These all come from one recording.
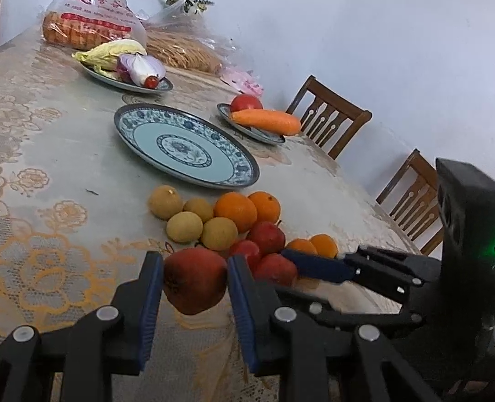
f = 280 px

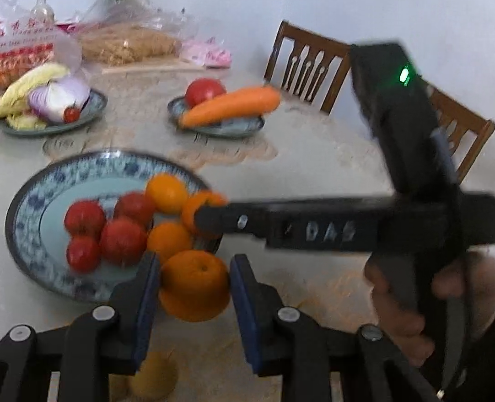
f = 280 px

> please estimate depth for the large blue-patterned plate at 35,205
18.4 cm
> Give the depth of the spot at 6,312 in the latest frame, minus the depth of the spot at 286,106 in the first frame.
-166.7 cm
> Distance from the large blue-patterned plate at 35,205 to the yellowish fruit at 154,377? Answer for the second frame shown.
17.1 cm
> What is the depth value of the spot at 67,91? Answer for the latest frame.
28.4 cm
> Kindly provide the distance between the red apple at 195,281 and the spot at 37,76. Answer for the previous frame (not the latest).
38.8 cm
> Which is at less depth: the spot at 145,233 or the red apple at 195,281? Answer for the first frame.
the red apple at 195,281
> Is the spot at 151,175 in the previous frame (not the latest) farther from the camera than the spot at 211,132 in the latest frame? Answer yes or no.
no
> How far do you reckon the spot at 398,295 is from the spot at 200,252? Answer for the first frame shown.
14.4 cm
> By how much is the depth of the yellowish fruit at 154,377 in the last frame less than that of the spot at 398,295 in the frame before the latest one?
5.4 cm
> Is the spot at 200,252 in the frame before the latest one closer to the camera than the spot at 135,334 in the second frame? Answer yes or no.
no
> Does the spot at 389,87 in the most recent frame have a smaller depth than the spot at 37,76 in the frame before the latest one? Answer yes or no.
yes
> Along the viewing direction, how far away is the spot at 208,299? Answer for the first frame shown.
11.7 cm
